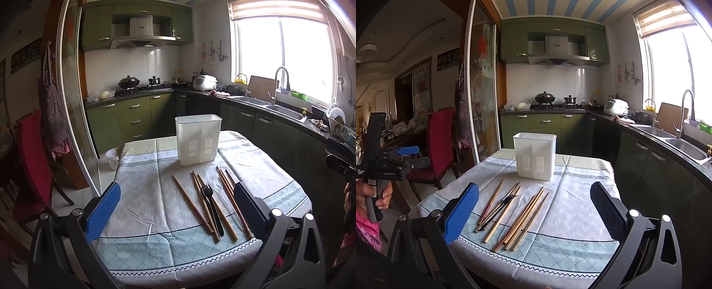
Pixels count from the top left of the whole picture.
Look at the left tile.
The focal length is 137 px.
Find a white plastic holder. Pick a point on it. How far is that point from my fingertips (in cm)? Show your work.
Where the fingertips would meet: at (176, 181), depth ≈ 13.1 cm
White plastic holder: at (198, 140), depth ≈ 42.8 cm
Ahead = object depth - fingertip depth = 42.8 - 13.1 = 29.7 cm
Right of the fingertips ≈ 7.1 cm
Down from the fingertips ≈ -5.3 cm
Distance = √(ahead² + right² + down²) = √(29.7² + 7.1² + (-5.3)²) = 31.0 cm
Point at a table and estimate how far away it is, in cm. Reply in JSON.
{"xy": [142, 177], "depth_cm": 41.9}
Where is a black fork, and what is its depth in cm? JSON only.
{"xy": [210, 206], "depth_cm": 31.4}
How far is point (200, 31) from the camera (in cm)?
165.6
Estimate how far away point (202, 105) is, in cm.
149.2
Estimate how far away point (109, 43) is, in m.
1.322
